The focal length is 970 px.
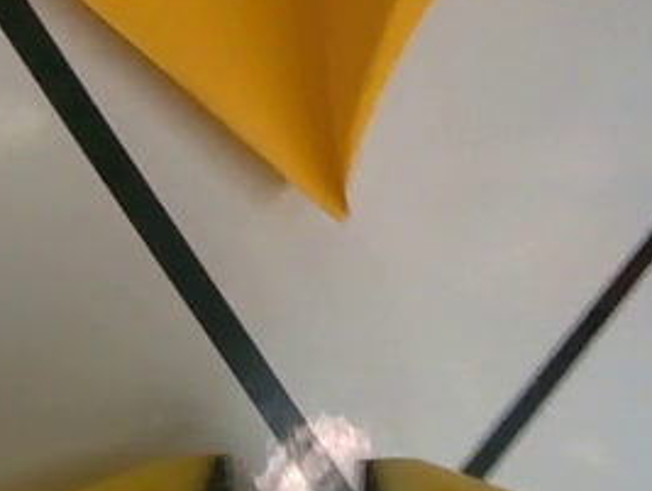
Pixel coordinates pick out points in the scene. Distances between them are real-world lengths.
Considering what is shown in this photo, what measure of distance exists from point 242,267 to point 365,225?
17 mm

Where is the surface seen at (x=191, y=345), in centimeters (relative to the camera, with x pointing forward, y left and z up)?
(10.1, 1.4, -1.0)

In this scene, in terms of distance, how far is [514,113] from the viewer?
13.0 cm

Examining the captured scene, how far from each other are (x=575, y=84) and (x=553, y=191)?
1.6 cm

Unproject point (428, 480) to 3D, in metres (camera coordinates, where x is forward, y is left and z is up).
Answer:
(0.087, -0.009, -0.020)

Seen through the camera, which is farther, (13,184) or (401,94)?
(401,94)

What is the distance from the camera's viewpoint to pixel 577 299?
0.135m

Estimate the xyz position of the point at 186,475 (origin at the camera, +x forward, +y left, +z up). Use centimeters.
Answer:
(8.7, 1.2, -2.0)

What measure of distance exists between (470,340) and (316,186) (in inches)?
1.20

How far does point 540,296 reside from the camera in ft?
0.429

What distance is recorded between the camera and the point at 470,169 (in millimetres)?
124

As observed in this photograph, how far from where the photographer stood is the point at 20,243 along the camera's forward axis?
91 millimetres

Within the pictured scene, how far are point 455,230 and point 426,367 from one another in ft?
0.057

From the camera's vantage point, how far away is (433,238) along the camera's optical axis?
120mm

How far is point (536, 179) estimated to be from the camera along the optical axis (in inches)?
5.17

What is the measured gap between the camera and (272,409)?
0.106 metres

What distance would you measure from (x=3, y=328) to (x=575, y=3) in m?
0.092

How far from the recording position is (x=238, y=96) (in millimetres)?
102

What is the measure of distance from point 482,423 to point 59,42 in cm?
6.9
